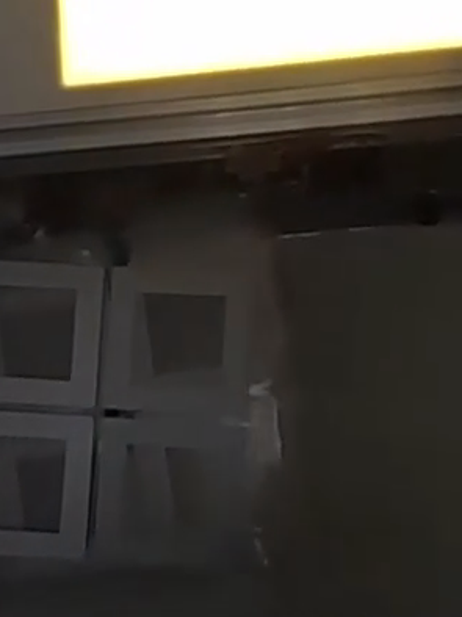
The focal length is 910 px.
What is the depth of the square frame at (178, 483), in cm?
51.6
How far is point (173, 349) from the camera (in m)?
0.514
